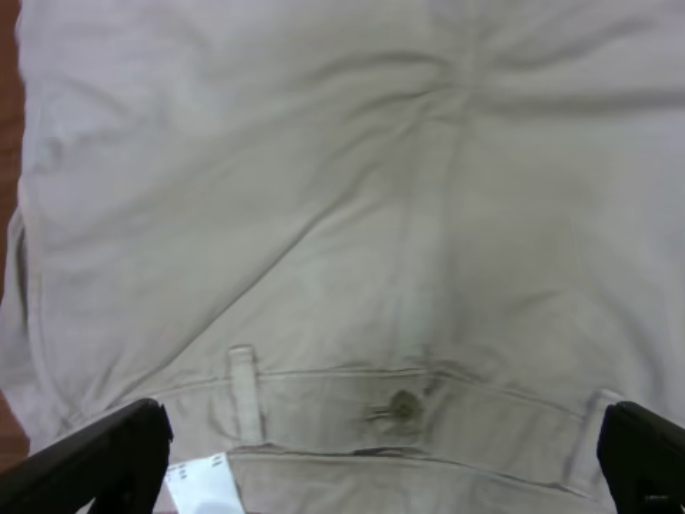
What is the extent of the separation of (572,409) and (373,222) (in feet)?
0.488

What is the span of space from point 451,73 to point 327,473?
0.236 metres

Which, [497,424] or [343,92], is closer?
[497,424]

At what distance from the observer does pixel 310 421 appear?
257 millimetres

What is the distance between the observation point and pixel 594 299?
0.241 m

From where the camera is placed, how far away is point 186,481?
0.264 m

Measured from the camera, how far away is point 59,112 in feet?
0.973

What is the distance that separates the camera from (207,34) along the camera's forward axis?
0.288m

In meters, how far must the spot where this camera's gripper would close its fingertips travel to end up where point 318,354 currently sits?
0.168

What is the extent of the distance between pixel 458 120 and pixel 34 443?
304 mm

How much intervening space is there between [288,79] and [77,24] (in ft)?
0.458

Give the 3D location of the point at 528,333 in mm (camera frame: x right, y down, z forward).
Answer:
(102, 42, 244)

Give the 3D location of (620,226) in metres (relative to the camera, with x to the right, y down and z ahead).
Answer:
(0.154, -0.017, 0.242)

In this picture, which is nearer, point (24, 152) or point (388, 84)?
point (388, 84)

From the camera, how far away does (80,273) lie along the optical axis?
28.4 cm

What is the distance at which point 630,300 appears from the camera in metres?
0.238

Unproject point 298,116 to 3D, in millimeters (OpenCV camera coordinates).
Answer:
(-25, -83, 275)

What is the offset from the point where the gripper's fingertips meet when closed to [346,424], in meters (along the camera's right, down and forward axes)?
(-0.006, 0.057, 0.160)

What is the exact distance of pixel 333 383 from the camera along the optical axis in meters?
0.257

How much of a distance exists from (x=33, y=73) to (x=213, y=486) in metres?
0.271

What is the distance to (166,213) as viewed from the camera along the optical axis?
0.281 m

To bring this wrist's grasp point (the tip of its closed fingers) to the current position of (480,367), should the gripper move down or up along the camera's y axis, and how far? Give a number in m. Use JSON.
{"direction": "down", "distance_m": 0.026}

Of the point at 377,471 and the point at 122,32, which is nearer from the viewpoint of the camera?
the point at 377,471

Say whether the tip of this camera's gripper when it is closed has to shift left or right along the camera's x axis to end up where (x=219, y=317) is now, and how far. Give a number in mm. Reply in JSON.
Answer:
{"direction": "left", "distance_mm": 78}

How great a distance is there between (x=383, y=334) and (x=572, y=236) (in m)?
0.119
